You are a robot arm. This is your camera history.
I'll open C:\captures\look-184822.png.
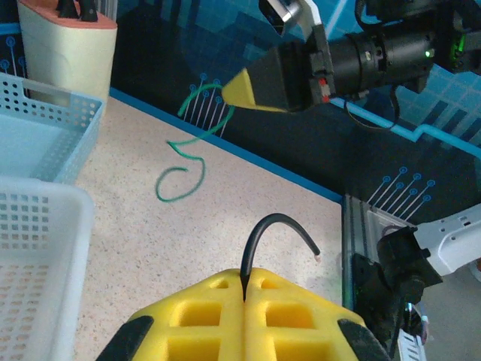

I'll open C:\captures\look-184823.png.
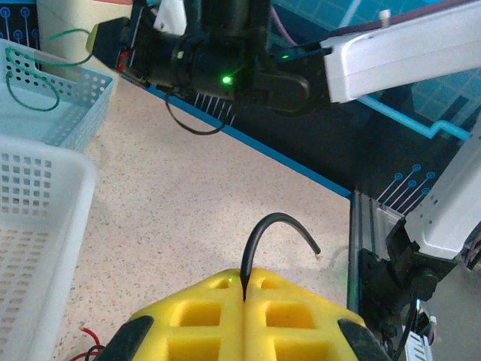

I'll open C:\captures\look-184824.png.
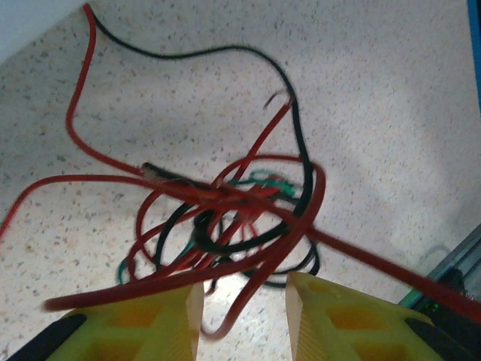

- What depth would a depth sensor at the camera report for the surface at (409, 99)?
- around 36 cm
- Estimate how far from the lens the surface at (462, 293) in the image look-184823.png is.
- around 59 cm
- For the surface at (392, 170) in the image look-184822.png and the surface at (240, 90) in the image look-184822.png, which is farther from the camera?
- the surface at (392, 170) in the image look-184822.png
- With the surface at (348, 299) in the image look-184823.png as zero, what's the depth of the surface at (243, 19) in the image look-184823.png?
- around -21 cm
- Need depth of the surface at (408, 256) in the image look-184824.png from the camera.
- around 36 cm
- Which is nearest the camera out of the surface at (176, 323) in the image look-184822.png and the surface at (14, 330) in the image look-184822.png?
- the surface at (176, 323) in the image look-184822.png
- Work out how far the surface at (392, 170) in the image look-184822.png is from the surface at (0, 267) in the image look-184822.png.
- around 76 cm
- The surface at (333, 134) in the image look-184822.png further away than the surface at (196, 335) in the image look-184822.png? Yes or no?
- yes
